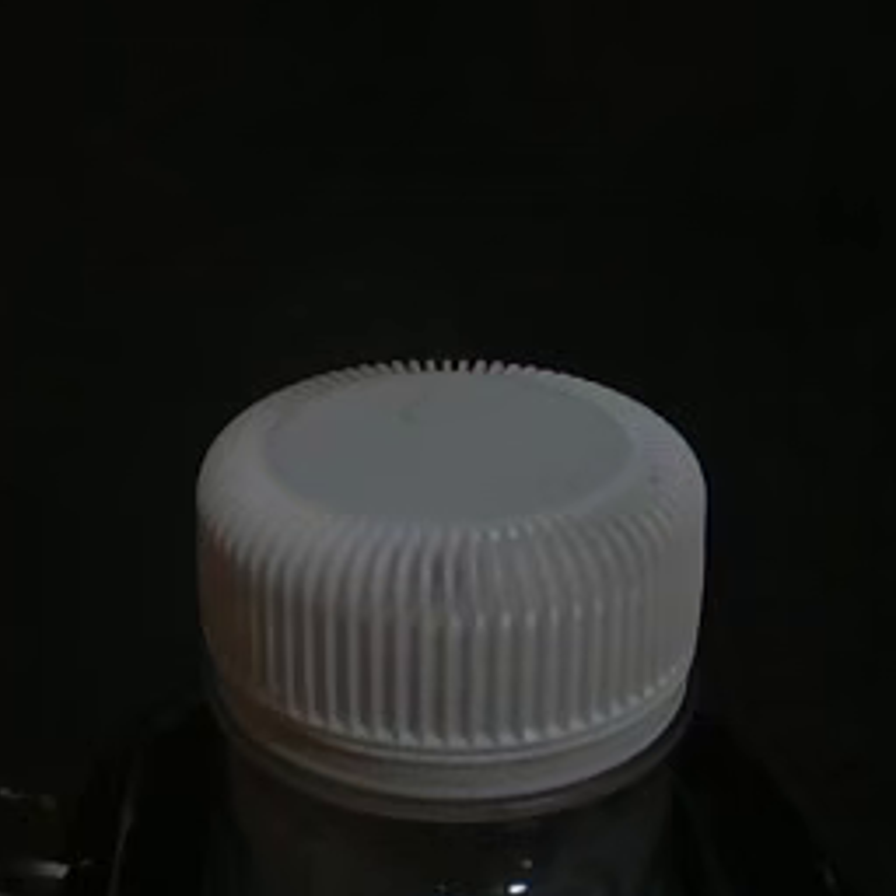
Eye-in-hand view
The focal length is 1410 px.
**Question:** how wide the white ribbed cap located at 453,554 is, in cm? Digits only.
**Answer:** 2.6

